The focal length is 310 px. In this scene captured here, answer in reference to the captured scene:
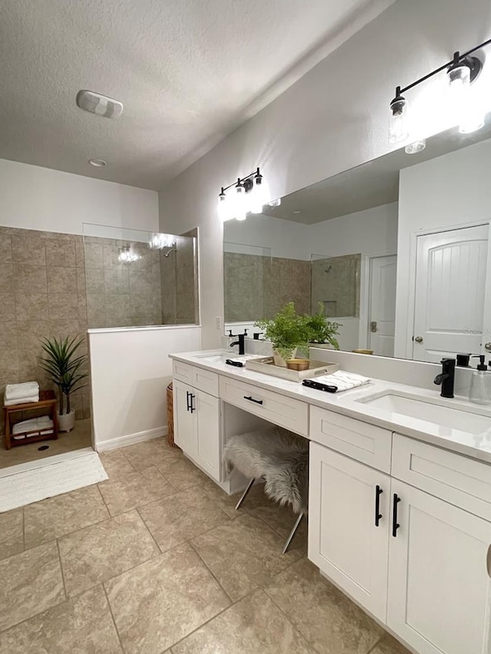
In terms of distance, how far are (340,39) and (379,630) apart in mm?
2722

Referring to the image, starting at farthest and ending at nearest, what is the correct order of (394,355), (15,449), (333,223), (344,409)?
1. (15,449)
2. (333,223)
3. (394,355)
4. (344,409)

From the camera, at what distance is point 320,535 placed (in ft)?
4.39

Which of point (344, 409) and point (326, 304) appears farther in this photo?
point (326, 304)

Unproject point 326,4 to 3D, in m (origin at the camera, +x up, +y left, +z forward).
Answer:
(1.51, -0.37, 1.49)

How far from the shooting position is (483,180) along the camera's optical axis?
130 cm

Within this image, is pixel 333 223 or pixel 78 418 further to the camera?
pixel 78 418

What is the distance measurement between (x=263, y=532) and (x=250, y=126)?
269 cm

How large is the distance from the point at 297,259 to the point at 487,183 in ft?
3.50

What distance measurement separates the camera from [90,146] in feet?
8.74

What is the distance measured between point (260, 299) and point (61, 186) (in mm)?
2424

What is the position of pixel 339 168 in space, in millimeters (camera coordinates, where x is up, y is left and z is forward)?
(883, -520, 1767)

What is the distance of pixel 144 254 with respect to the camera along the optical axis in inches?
127

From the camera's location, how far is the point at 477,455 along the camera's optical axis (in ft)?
2.85

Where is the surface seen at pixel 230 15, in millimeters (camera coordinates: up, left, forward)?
(1501, 76, 1530)

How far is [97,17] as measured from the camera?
5.01 feet

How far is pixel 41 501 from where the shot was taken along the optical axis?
77.7 inches

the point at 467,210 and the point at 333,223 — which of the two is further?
the point at 333,223

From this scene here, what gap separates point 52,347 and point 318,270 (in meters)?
2.71

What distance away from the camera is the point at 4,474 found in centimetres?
228

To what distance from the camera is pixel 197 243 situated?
9.91 feet

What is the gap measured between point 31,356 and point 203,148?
2615 millimetres

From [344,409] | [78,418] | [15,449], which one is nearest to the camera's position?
[344,409]
